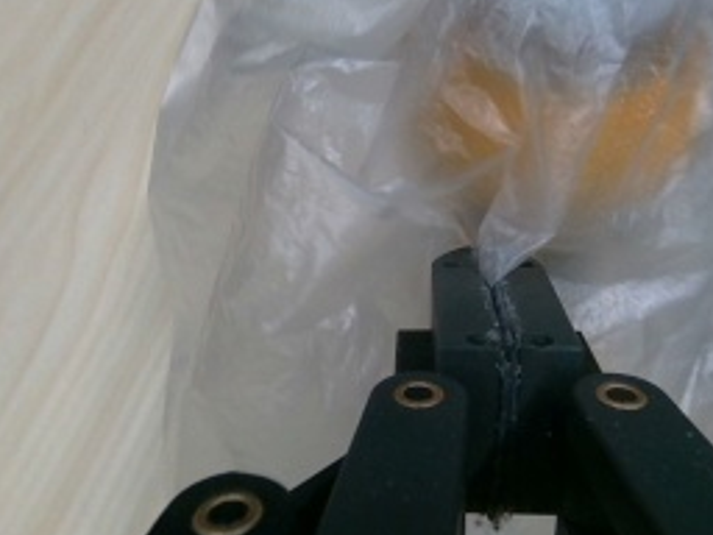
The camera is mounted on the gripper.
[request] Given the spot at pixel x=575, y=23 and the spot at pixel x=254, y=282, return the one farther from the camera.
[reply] spot at pixel x=254, y=282
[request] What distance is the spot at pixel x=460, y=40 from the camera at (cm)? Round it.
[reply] 16
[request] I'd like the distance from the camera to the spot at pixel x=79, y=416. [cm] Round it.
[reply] 23
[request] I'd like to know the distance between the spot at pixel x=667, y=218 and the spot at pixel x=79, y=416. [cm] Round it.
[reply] 21
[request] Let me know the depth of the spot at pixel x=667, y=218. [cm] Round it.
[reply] 14
